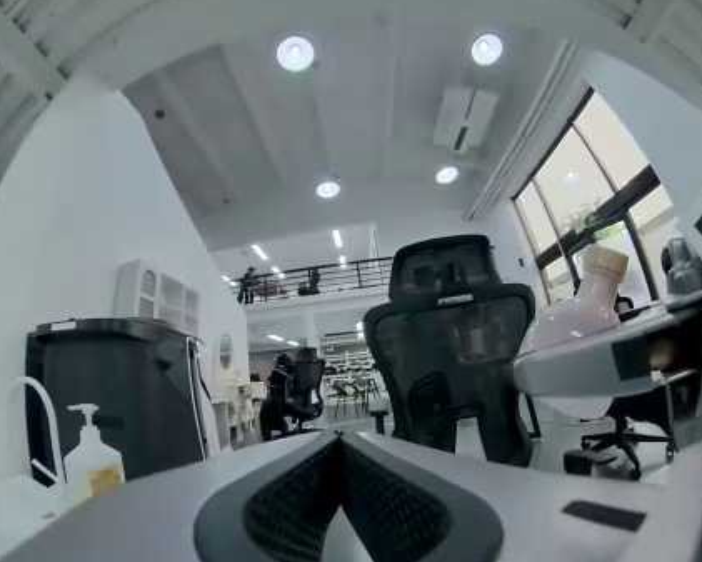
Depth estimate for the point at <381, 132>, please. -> 4.868m
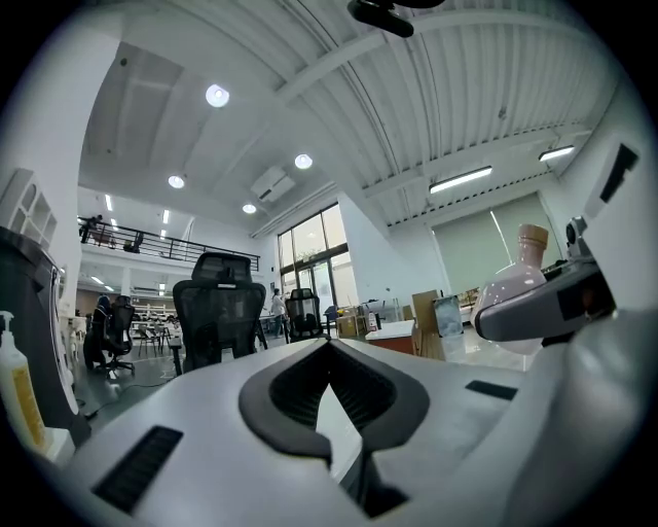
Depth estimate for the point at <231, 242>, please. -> 5.704m
